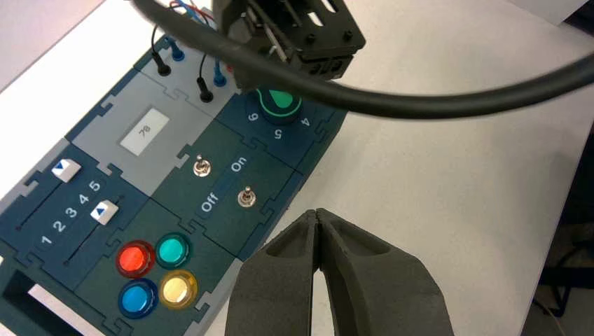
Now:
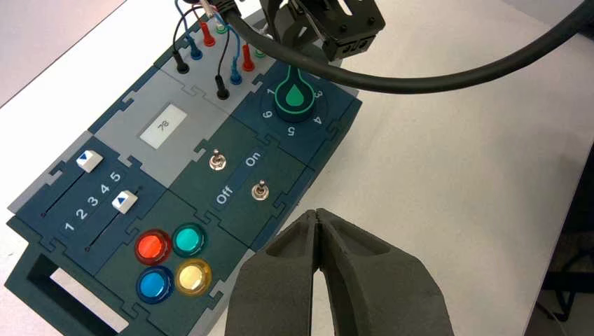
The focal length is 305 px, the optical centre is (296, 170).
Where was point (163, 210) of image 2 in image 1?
[145, 220]
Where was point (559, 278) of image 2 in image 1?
[554, 273]
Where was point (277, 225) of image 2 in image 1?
[264, 232]
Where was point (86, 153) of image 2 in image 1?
[62, 162]
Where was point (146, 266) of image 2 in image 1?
[128, 279]
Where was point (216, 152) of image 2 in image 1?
[199, 158]
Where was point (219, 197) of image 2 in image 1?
[204, 205]
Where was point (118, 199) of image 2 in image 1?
[97, 210]
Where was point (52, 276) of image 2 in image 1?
[30, 292]
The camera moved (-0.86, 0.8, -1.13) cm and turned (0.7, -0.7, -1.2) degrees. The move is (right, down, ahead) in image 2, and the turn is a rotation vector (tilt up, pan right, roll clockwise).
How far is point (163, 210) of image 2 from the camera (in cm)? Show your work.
Match in image 1: (145, 220)
Lens distortion: small
Corrected for the turn = (145, 220) rotated by (-0.7, 0.7, 1.2) degrees = (148, 220)
Shift in x = 148 − 163 = -15 px
Pixels from centre = 148 − 296 = -148 px
Depth = (focal length × move right − pixels from centre × move ahead) ÷ shift = (305 × (-0.86) − (-148) × (-1.13)) ÷ (-15) = (-262.3 − 167.24) ÷ (-15) = -429.54 ÷ (-15) = 28.6 cm
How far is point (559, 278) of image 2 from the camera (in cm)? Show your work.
Match in image 1: (554, 273)
Lens distortion: small
Corrected for the turn = (554, 273) rotated by (-0.7, 0.7, 1.2) degrees = (559, 284)
Shift in y = 284 − 278 = 6 px, too small to triangulate
Estimated depth ≈ 57.5 cm
